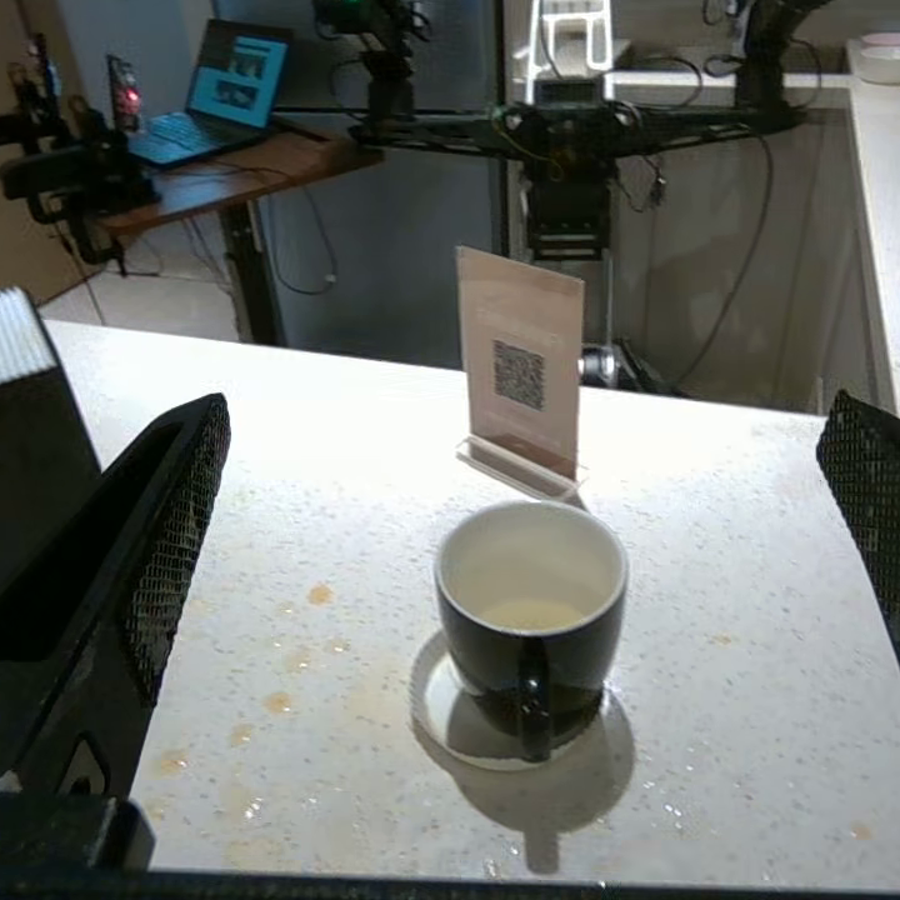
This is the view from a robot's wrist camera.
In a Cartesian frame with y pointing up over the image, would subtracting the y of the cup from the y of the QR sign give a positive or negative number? positive
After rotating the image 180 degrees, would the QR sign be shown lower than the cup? yes
